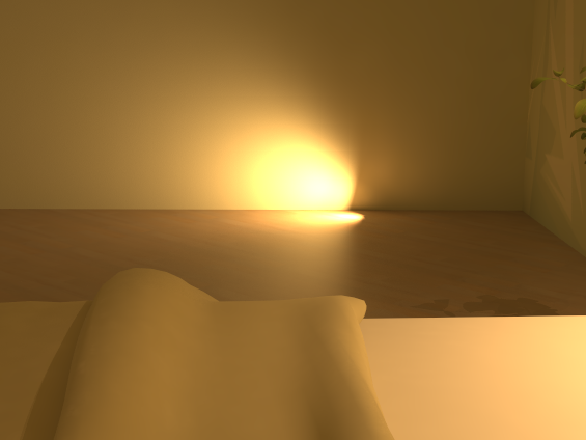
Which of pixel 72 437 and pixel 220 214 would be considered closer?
pixel 72 437

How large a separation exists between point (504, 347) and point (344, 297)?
0.96 ft

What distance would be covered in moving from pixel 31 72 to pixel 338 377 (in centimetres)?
351

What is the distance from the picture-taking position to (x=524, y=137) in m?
4.52

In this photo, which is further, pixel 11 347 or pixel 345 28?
pixel 345 28

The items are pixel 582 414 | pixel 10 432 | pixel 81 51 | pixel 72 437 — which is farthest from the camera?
pixel 81 51

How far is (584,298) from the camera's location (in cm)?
314

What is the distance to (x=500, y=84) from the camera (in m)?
4.46

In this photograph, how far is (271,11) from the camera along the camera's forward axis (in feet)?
14.3

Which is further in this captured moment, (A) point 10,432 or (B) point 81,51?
(B) point 81,51

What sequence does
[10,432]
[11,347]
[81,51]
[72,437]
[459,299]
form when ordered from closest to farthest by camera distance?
1. [72,437]
2. [10,432]
3. [11,347]
4. [459,299]
5. [81,51]

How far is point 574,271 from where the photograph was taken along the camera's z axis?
348cm

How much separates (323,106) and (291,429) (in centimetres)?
338

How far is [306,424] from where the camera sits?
45.7 inches

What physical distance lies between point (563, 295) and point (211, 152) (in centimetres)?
196

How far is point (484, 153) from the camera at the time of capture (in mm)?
4529

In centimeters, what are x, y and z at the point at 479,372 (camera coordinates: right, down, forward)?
(30, 24, 146)

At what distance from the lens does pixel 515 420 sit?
1284 mm

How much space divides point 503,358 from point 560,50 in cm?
280

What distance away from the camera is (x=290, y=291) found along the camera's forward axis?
10.5ft

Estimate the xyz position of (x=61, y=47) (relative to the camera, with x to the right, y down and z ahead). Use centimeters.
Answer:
(-106, -80, 435)

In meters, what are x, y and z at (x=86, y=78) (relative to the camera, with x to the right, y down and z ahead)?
(-0.96, -0.66, 4.38)

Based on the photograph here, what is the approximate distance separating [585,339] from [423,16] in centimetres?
302
